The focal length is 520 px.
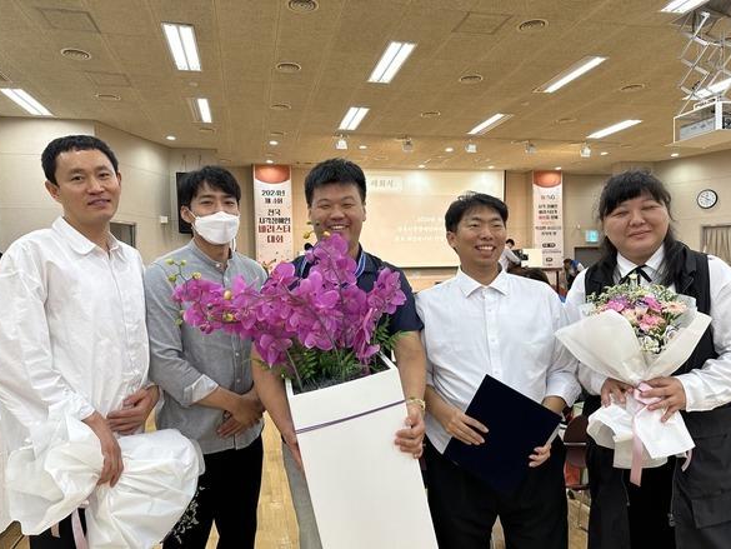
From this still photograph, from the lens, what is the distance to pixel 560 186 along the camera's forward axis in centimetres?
1556

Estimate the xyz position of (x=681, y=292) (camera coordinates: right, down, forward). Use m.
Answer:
(1.01, 0.06, 1.67)

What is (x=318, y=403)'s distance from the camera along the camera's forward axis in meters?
1.24

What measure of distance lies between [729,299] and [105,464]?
1.89 metres

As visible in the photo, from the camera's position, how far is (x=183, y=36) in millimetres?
5652

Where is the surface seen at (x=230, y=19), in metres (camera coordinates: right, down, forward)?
(-1.33, -2.51, 5.19)

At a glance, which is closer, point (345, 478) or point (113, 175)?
point (345, 478)

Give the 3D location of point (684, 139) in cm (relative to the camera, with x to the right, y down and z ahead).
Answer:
(360, -152, 587)

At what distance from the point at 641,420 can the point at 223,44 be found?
5.72 m

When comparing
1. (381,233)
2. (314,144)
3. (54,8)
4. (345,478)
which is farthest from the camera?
(381,233)

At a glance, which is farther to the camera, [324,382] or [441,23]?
[441,23]

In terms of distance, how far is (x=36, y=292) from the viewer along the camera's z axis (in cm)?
147

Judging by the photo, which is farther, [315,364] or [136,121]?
[136,121]

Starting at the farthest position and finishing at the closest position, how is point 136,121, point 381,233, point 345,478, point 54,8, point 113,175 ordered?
point 381,233 > point 136,121 > point 54,8 > point 113,175 > point 345,478

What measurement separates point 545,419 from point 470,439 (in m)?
0.24

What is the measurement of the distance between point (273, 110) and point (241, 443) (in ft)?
24.3

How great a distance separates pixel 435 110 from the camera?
8.60m

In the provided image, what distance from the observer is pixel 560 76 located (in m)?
7.00

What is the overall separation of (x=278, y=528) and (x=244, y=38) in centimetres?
480

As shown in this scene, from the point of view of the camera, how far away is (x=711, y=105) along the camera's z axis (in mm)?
5482

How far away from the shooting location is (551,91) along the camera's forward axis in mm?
7665

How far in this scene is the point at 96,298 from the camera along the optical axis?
5.19ft

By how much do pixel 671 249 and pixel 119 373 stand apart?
1820 mm
